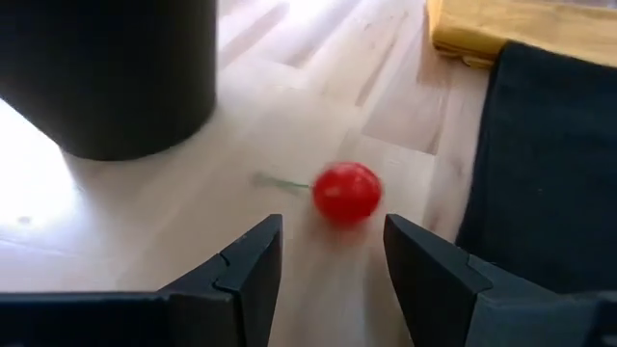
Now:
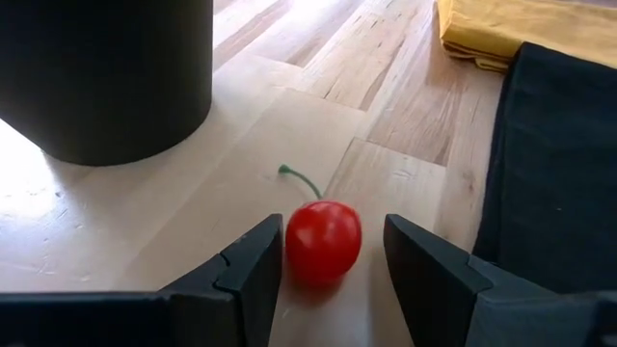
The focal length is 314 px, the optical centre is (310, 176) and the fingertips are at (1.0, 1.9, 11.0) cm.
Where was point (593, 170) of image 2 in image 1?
[572, 157]
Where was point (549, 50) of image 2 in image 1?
[531, 47]
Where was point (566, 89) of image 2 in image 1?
[548, 83]
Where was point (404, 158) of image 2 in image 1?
[396, 149]
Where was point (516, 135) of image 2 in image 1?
[500, 127]
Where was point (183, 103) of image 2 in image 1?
[188, 102]
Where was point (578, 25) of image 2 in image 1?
[561, 24]
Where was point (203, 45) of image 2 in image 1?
[206, 46]
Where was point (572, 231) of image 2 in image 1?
[551, 214]
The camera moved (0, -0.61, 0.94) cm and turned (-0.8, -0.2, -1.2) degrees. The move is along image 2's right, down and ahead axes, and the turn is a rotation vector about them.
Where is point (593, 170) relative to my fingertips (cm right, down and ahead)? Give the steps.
Match in image 1: (572, 157)
Lens distortion: small
Corrected for the turn = (572, 157) rotated by (0.8, 0.2, 1.2) degrees = (574, 158)
Shift in x = 574 - 593 = -19 px
Pixels from centre = 574 - 310 = 264 px
Depth = (focal length * move right - pixels from centre * move ahead) / shift = (314 * 0 - 264 * 0.94) / (-19) = (0 - 248.16) / (-19) = -248.16 / (-19) = 13.1 cm
Right of the camera ≈ 12.0 cm
Down from the camera ≈ -0.3 cm
From the fingertips = (right, down, depth) - fingertips = (12.0, -0.3, 13.1) - (1.0, 1.9, 11.0) = (11.0, -2.2, 2.1) cm
Between the fingers? no
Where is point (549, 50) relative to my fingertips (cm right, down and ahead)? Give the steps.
Match in image 1: (531, 47)
Lens distortion: small
Corrected for the turn = (531, 47) rotated by (0.8, 0.2, 1.2) degrees = (537, 46)
Shift in x = 537 - 549 = -12 px
Pixels from centre = 537 - 310 = 227 px
Depth = (focal length * move right - pixels from centre * move ahead) / shift = (314 * 0 - 227 * 0.94) / (-12) = (0 - 213.38) / (-12) = -213.38 / (-12) = 17.8 cm
Right of the camera ≈ 13.7 cm
Down from the camera ≈ -7.2 cm
From the fingertips = (right, down, depth) - fingertips = (13.7, -7.2, 17.8) - (1.0, 1.9, 11.0) = (12.7, -9.1, 6.8) cm
Between the fingers? no
